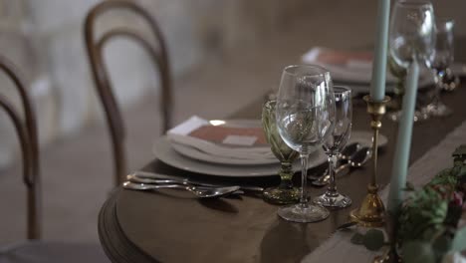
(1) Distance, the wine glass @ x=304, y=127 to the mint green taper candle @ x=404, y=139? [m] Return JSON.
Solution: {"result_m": 0.22}
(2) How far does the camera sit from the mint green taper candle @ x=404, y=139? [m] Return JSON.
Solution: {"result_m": 1.37}
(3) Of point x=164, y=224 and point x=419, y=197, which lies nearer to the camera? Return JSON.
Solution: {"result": "point x=419, y=197"}
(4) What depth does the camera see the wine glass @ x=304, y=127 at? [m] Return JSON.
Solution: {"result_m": 1.56}
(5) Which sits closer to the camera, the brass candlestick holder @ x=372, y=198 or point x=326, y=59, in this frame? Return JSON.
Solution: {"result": "brass candlestick holder @ x=372, y=198"}
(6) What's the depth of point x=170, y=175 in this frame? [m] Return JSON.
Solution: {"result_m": 1.77}
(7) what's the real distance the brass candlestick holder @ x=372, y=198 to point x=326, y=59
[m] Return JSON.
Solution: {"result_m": 0.81}
